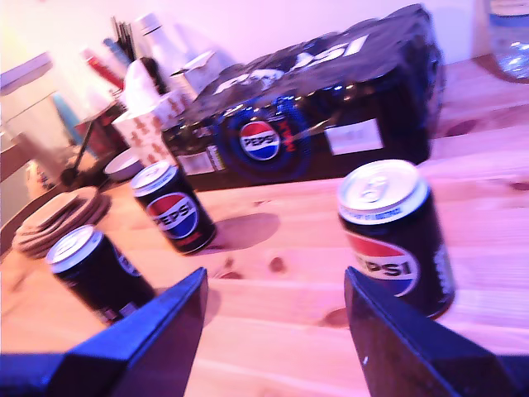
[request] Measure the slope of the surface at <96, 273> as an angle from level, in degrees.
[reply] 90
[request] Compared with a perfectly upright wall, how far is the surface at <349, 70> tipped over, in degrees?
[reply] 90
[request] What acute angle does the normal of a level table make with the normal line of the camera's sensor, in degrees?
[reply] 60
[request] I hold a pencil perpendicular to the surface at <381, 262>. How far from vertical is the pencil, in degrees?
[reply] 89
